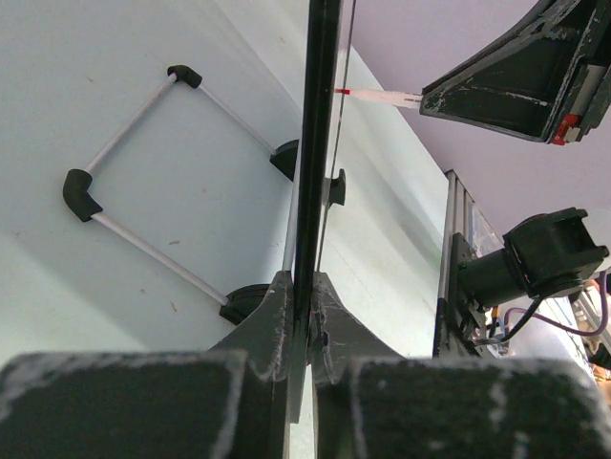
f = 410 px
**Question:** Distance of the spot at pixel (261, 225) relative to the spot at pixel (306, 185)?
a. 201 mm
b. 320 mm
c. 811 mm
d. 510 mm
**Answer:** a

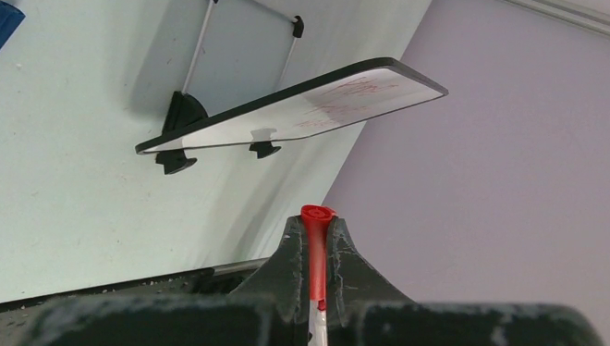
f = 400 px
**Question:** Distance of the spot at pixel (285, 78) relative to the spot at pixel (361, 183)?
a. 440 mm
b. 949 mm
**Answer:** a

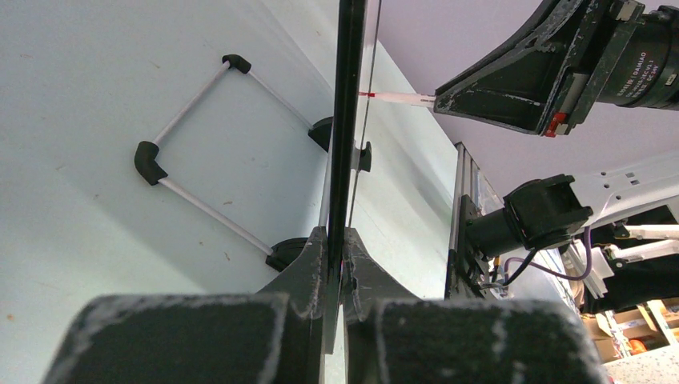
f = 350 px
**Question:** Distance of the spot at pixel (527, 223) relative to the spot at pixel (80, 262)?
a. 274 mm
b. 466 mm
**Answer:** b

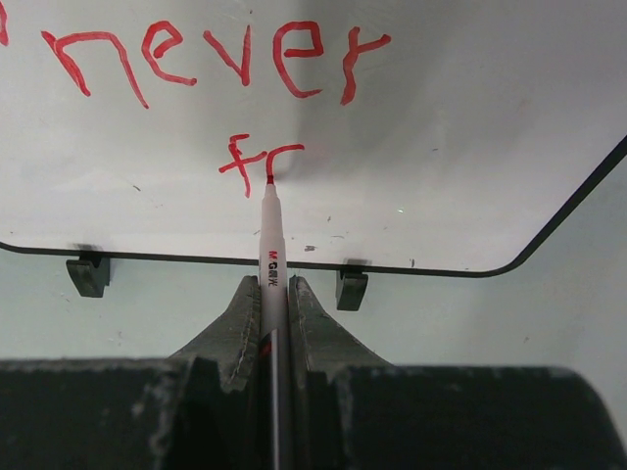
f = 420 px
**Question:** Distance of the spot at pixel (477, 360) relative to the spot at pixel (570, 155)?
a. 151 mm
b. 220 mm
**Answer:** a

